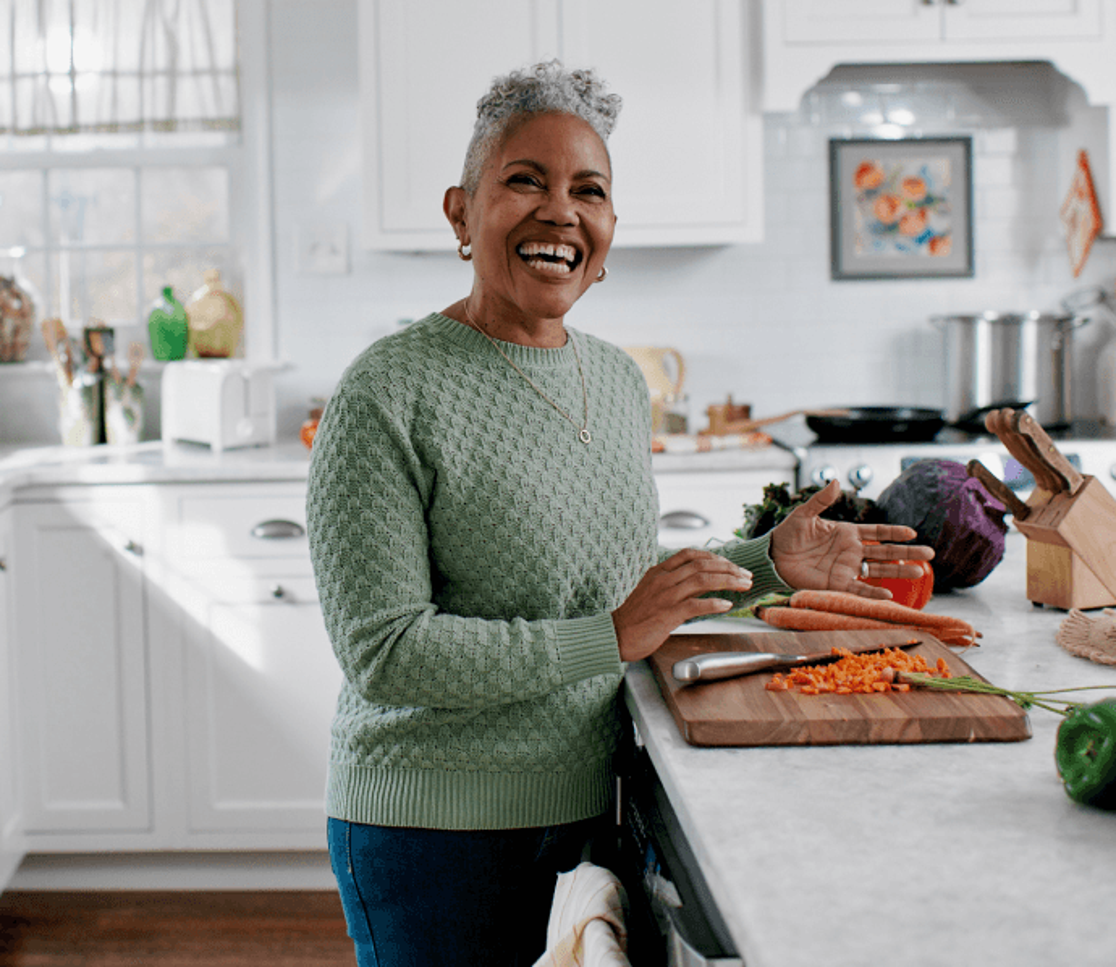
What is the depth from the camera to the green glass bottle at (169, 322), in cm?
356.1
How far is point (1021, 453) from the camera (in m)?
1.398
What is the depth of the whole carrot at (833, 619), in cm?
132.2
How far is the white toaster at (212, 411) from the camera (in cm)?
328.3
